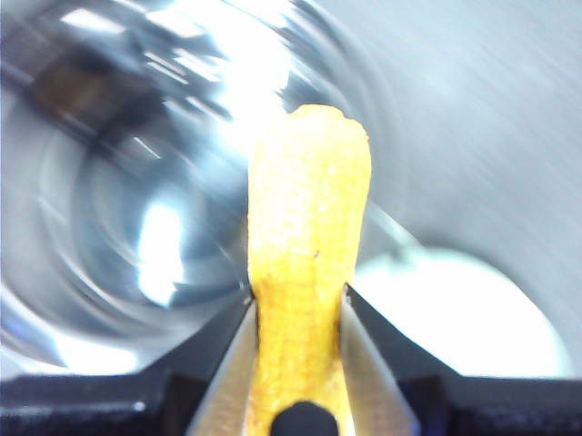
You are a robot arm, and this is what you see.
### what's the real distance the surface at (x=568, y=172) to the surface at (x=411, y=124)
146 mm

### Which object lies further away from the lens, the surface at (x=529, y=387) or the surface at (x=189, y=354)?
the surface at (x=189, y=354)

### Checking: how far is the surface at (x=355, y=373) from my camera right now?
115 mm

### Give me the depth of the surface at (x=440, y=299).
341 mm

